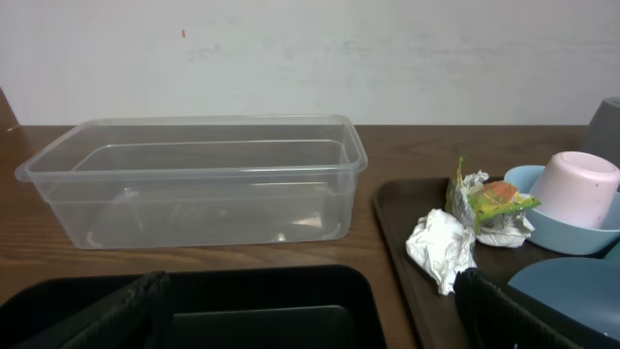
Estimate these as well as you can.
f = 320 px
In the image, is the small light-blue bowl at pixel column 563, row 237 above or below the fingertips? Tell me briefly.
The small light-blue bowl at pixel column 563, row 237 appears above the fingertips in the image.
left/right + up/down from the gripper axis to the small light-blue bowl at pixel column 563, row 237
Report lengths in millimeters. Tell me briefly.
It's 244mm to the right and 115mm down.
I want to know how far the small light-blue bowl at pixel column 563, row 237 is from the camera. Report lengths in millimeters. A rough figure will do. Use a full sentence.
The small light-blue bowl at pixel column 563, row 237 has a depth from the camera of 301mm.
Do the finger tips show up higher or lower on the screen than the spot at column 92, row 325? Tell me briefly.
The finger tips are higher in the photo.
